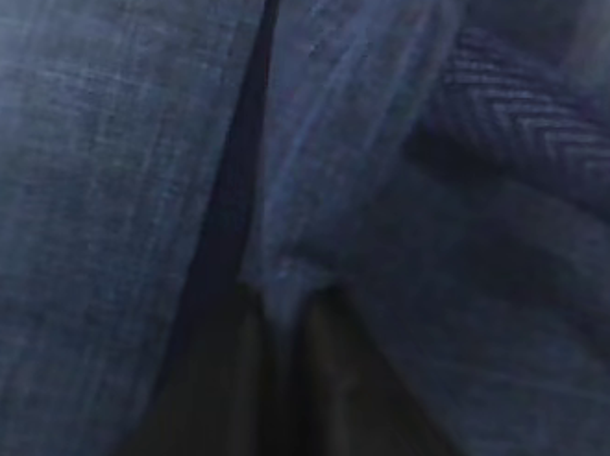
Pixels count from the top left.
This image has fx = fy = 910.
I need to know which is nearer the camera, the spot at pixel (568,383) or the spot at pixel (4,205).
The spot at pixel (4,205) is closer to the camera.
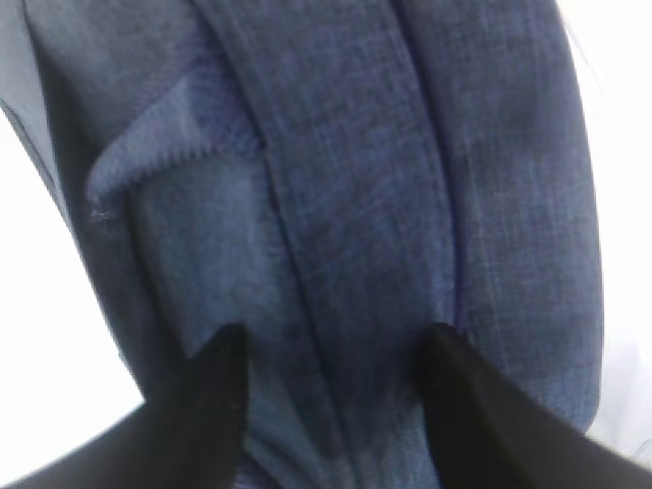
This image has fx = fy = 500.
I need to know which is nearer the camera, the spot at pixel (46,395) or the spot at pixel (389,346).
The spot at pixel (389,346) is closer to the camera.
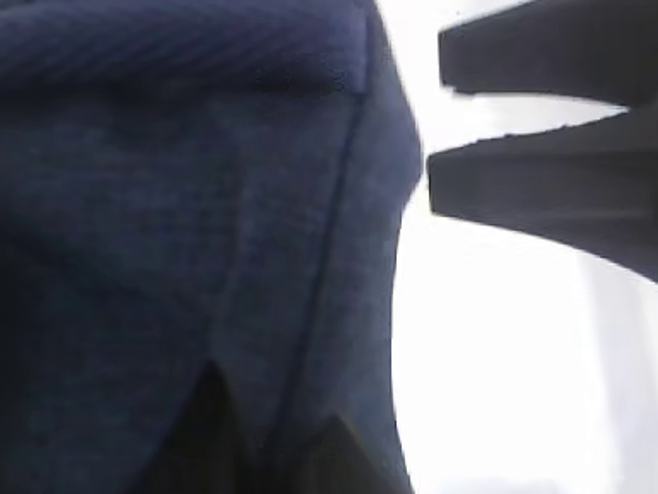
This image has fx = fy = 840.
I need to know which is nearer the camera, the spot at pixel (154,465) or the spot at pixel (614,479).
The spot at pixel (154,465) is closer to the camera.
